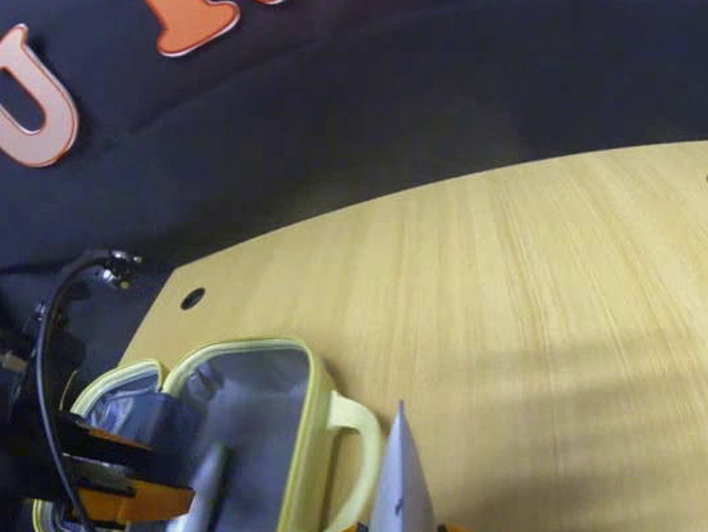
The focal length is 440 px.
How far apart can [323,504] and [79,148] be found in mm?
698

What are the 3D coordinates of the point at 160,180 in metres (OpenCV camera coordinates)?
(-0.319, -0.175, 0.652)

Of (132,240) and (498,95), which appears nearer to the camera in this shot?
(498,95)

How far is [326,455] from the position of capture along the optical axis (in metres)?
0.310

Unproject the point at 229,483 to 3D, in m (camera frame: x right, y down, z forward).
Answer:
(-0.123, 0.222, 0.340)

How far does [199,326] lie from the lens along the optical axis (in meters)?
0.645

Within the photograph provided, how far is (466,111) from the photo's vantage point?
1.741 ft

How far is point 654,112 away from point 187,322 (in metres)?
0.810

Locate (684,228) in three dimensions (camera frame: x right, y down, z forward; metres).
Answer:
(0.363, -0.071, 0.376)

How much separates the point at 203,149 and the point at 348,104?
228 mm

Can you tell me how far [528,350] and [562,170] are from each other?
0.348 m

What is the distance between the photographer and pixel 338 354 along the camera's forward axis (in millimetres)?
453

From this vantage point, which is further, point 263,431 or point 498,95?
point 498,95

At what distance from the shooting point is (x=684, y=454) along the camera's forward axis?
8.23 inches

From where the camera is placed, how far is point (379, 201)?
69.1 cm

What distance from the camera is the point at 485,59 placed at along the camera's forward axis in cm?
46.5

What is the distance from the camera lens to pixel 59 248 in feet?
2.491

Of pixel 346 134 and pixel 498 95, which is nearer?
pixel 498 95

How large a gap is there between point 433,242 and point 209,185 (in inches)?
14.85

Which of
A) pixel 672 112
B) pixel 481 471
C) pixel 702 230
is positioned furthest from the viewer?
pixel 672 112

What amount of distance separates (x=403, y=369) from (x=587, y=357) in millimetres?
173

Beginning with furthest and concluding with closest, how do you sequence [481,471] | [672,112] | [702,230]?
[672,112]
[702,230]
[481,471]

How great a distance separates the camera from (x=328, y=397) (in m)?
0.342
